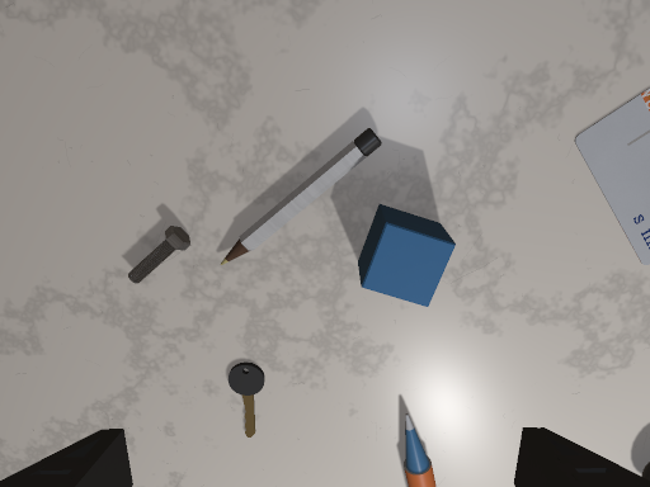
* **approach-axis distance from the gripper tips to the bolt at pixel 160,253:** 15cm
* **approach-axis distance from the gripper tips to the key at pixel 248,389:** 16cm
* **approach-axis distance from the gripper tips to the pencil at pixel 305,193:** 15cm
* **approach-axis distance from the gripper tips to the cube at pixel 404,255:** 12cm
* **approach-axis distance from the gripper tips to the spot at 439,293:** 16cm
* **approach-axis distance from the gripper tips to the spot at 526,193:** 15cm
